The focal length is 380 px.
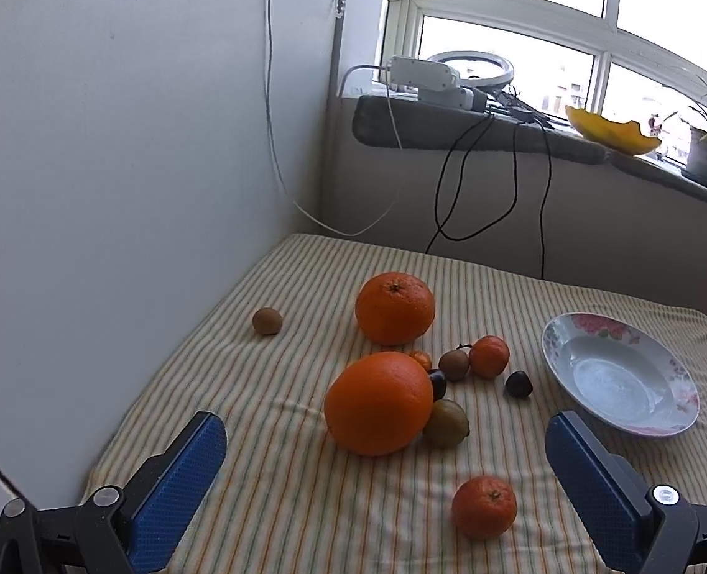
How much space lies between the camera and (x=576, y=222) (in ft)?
1.853

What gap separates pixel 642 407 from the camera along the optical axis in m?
0.262

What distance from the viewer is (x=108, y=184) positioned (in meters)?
0.206

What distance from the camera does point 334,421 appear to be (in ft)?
0.738

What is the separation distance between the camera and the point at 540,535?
179 mm

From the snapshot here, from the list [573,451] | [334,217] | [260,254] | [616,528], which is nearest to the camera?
[616,528]

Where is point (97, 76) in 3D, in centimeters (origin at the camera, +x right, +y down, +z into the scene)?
(-15.6, -12.7, 16.5)

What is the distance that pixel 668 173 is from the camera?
479 millimetres

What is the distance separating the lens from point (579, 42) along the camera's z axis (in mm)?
950

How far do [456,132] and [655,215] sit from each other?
0.390 m

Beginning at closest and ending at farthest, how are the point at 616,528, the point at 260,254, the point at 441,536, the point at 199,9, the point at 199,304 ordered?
the point at 616,528 → the point at 441,536 → the point at 199,9 → the point at 199,304 → the point at 260,254

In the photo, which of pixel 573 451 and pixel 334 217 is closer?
pixel 573 451

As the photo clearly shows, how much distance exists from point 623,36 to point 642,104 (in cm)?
27.5

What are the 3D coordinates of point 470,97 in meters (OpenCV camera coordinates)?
(0.190, -0.322, 0.567)

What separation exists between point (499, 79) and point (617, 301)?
631 mm

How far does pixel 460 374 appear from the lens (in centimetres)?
30.7

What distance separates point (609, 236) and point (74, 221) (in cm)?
72.1

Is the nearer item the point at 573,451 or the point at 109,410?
the point at 573,451

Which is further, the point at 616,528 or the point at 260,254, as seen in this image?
the point at 260,254

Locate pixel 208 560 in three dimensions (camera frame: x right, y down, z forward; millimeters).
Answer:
(-86, 151, 163)

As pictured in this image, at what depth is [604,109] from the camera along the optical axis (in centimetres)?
106.9

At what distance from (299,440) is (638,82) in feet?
5.109

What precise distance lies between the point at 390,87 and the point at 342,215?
25.2 cm
